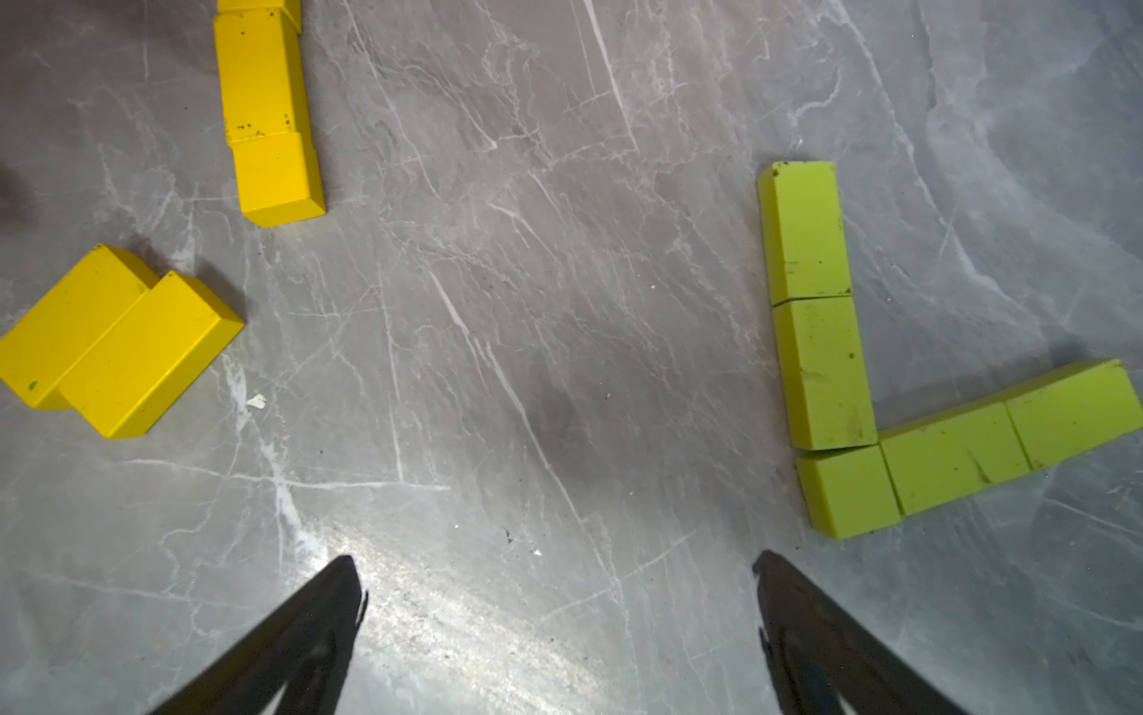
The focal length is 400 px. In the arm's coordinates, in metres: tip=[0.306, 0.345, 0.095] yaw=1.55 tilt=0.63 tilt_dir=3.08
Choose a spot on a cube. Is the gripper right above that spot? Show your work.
Cube: at (847, 490)
Spot straight below the gripper: (556, 506)
Offset right in the image ~ 0.121 m
Offset up in the image ~ 0.009 m
Image right, in the arm's axes = (cos(yaw), sin(yaw)) = (cos(1.55), sin(1.55)) = (0.021, 1.000)
Image up, in the arm's axes = (-sin(yaw), cos(yaw)) = (-1.000, 0.021)
Move = offset right * image right + offset up * image up = 0.121 * (0.021, 1.000) + 0.009 * (-1.000, 0.021) = (-0.006, 0.121) m
Goal = tip + move = (0.306, 0.345) + (-0.006, 0.121) = (0.300, 0.466) m
Distance to move = sqrt((-0.006)**2 + 0.121**2) = 0.121 m
Lined up (within 0.02 m)? 0.121 >= 0.02, so no
